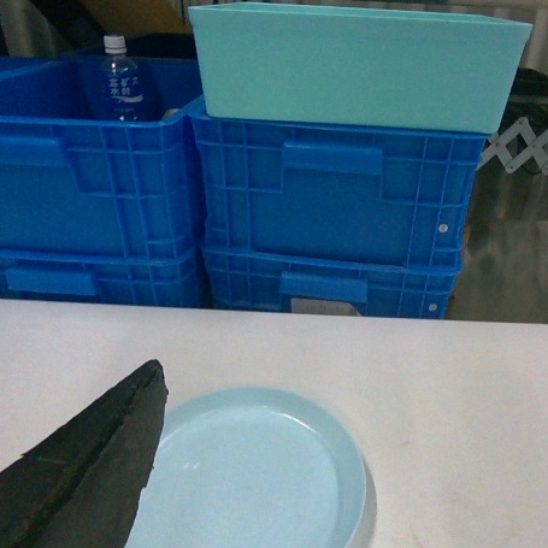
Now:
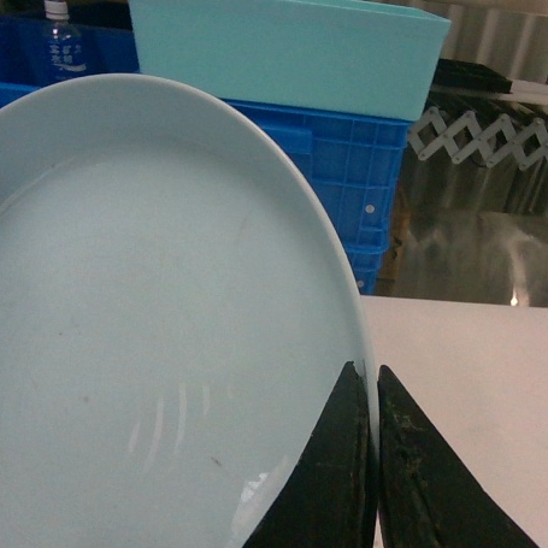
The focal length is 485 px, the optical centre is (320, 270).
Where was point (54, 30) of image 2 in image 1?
[113, 64]
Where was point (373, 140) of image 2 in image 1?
[448, 156]
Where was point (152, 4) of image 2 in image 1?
[218, 30]
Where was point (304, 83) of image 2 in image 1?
[374, 101]
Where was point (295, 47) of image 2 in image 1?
[365, 64]
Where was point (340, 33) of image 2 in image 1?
[412, 46]
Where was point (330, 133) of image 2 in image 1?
[402, 150]
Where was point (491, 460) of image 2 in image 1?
out of view
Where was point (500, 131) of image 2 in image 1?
out of view
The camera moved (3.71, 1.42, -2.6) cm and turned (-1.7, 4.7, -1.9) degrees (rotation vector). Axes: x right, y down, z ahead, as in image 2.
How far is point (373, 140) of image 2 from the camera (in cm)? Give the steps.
In image 1: (448, 156)
Lens distortion: small
With the camera's turn undone = (448, 156) rotated by (1.7, -4.7, 1.9) degrees = (411, 147)
Disparity in x = 411 - 373 = 38 px
Pixels from centre = 411 - 320 = 91 px
Depth = (focal length * move right - pixels from centre * move ahead) / disparity = (485 * 3.71 - 91 * (-2.6)) / 38 = (1799.35 - (-236.6)) / 38 = 2035.95 / 38 = 53.6 cm
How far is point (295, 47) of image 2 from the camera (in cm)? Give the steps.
In image 1: (365, 64)
Lens distortion: small
With the camera's turn undone = (365, 64) rotated by (1.7, -4.7, 1.9) degrees = (333, 49)
Disparity in x = 333 - 295 = 38 px
Pixels from centre = 333 - 320 = 13 px
Depth = (focal length * move right - pixels from centre * move ahead) / disparity = (485 * 3.71 - 13 * (-2.6)) / 38 = (1799.35 - (-33.8)) / 38 = 1833.15 / 38 = 48.2 cm
